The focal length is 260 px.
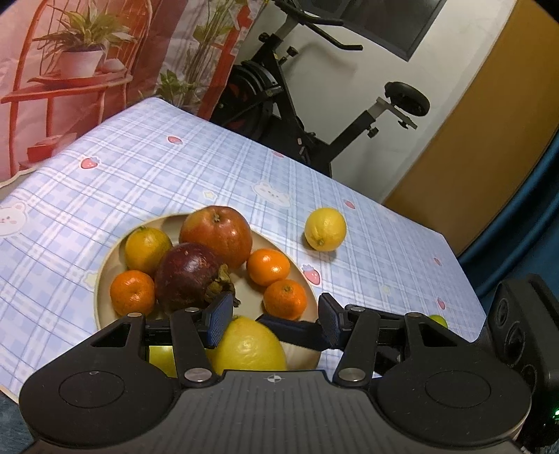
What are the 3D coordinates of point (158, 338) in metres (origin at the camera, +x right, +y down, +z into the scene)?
(-0.048, 0.040, 0.087)

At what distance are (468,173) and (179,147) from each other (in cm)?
79.3

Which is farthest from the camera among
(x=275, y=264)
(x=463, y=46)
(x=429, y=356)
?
(x=463, y=46)

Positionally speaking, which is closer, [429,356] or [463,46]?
[429,356]

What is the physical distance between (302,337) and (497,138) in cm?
84.5

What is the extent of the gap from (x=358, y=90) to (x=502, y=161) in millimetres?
980

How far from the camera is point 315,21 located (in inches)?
30.92

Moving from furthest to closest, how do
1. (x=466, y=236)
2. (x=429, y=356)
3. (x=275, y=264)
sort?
(x=466, y=236) > (x=275, y=264) > (x=429, y=356)

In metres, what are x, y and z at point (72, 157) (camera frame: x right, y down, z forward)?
(-0.280, -0.104, 0.254)

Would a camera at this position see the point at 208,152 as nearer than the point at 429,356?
No

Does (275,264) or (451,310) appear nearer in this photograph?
(275,264)

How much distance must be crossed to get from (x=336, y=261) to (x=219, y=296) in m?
0.257

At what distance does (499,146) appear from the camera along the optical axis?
1.878 feet

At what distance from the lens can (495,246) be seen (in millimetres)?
656

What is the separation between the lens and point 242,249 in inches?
8.95

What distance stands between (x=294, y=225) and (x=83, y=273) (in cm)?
27.7

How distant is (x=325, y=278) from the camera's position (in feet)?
1.068

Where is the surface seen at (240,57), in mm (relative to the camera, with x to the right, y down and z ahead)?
(-242, -1028, 1250)

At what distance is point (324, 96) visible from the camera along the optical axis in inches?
54.94

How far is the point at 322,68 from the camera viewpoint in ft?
4.346

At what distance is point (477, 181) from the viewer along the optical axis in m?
0.644

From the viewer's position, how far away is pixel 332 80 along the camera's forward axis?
52.63 inches

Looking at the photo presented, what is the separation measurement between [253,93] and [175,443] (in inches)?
54.95
